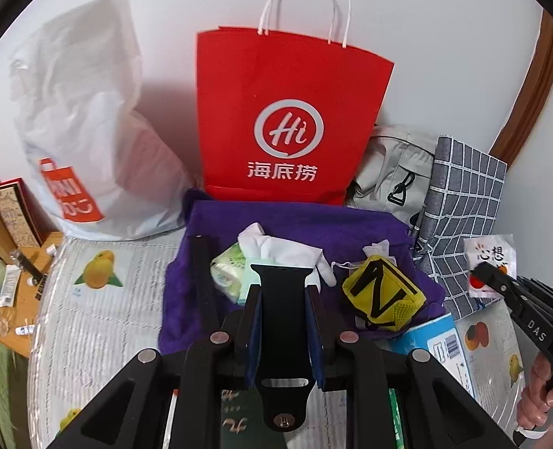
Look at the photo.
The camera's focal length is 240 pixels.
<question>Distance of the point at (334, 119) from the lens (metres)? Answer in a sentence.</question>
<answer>The z-distance from the camera to the point at (334, 119) is 0.270 m.</answer>
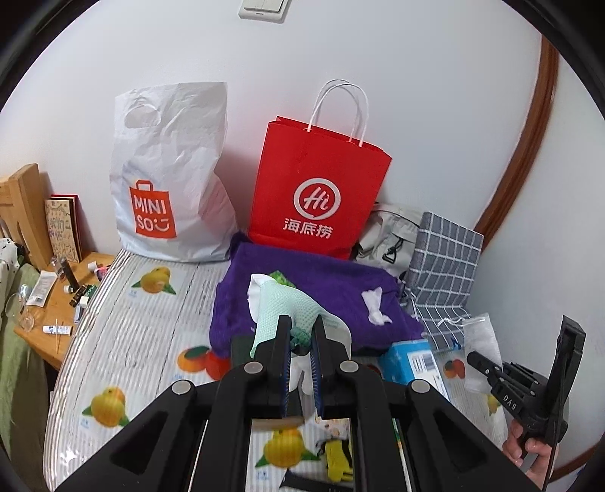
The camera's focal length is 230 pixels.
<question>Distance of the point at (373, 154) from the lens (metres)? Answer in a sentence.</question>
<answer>The z-distance from the camera to the point at (373, 154) is 0.361 m.</answer>
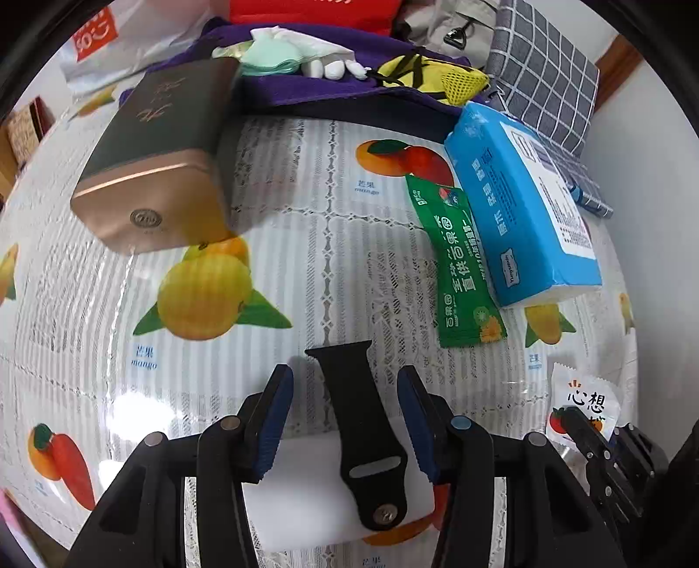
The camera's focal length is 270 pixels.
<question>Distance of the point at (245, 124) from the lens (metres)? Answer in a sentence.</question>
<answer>The z-distance from the camera to the point at (245, 124) is 0.165 m.</answer>
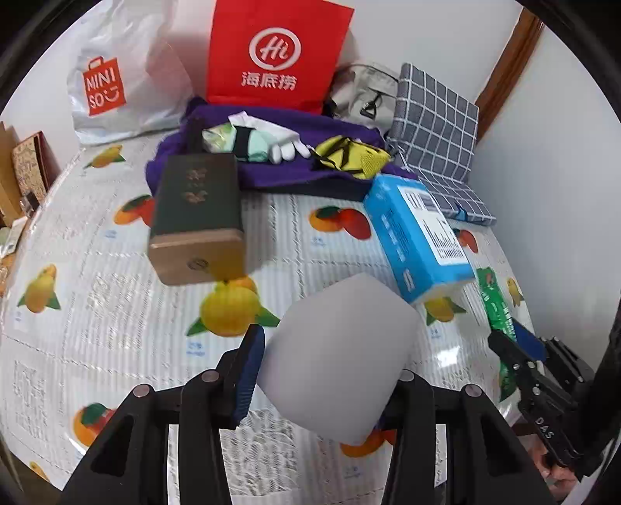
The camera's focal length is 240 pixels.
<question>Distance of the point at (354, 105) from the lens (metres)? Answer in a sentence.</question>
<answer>The z-distance from the camera to the point at (354, 105) is 0.394 m.</answer>
